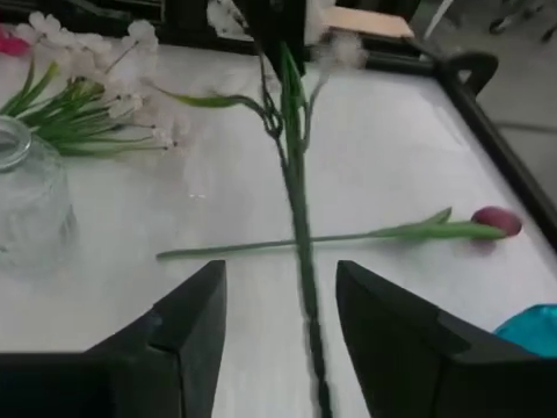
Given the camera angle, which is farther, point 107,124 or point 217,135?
point 217,135

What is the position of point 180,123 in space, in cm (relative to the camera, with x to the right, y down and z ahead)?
(-9.0, -7.8, 33.5)

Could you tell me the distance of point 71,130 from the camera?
29.9cm

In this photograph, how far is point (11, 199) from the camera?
186mm

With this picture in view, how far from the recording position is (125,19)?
0.410 m

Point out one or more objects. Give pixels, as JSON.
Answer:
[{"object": "stem", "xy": [305, 267]}]

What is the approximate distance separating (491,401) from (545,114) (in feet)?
10.197

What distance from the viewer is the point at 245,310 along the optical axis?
26.8cm

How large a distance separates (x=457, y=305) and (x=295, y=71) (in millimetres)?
249

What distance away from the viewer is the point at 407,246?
351 mm

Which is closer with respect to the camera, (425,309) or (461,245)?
(425,309)

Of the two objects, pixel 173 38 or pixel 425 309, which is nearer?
pixel 425 309

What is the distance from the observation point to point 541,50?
3237 mm

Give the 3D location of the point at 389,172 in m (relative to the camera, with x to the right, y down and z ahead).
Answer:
(0.116, -0.039, 0.407)

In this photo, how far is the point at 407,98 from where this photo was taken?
0.509 meters

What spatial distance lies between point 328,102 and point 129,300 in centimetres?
32.4

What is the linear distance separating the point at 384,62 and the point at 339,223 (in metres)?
0.295

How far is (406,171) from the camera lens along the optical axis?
0.417 meters
